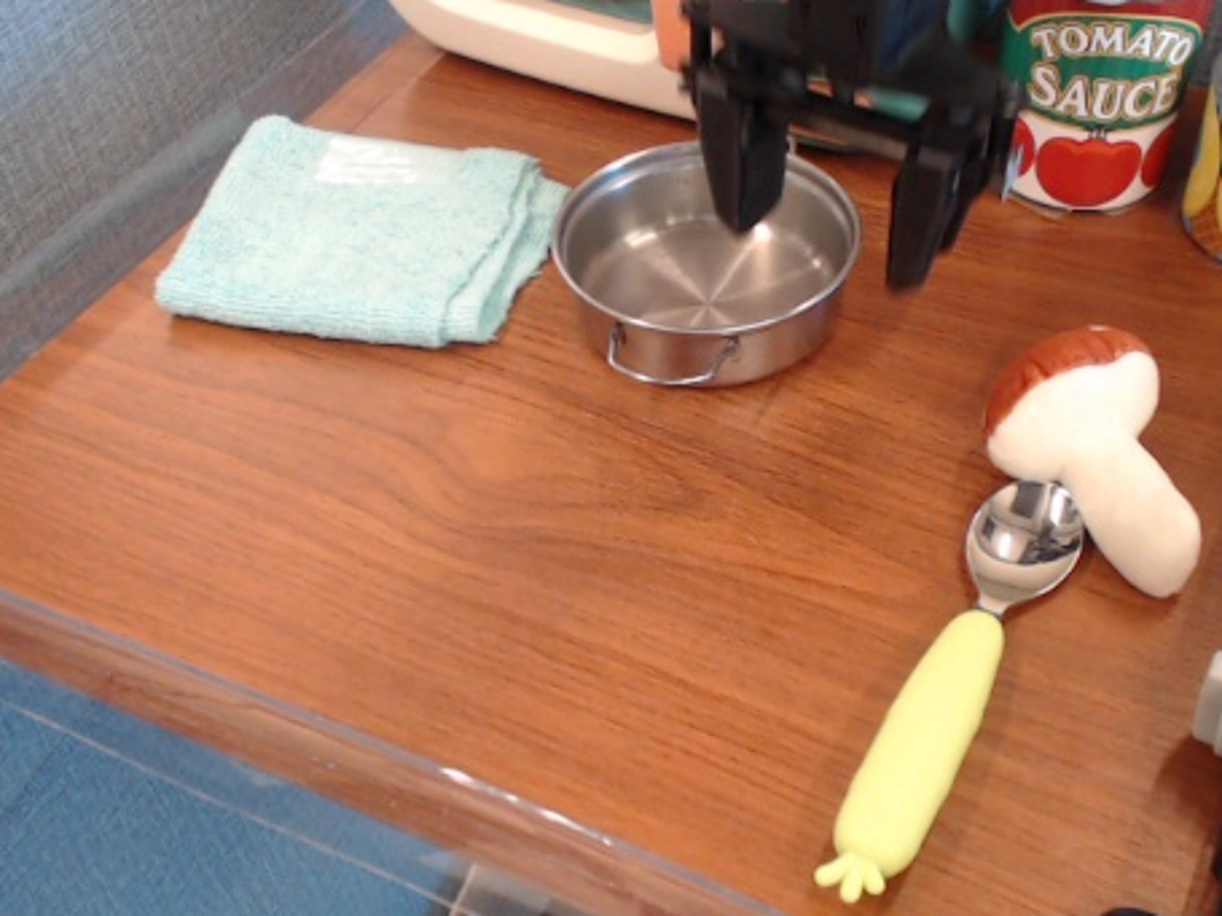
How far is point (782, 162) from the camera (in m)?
0.490
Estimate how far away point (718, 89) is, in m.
0.451
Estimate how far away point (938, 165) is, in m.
0.429
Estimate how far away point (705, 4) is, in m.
0.451
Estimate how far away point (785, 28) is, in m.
0.443
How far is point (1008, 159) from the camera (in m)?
0.434
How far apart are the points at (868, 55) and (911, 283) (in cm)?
7.0
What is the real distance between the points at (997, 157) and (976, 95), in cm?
1.8
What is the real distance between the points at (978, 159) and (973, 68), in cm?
2.4
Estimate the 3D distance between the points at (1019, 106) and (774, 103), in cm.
7.2
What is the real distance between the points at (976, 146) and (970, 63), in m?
0.022
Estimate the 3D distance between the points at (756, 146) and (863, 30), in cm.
6.1
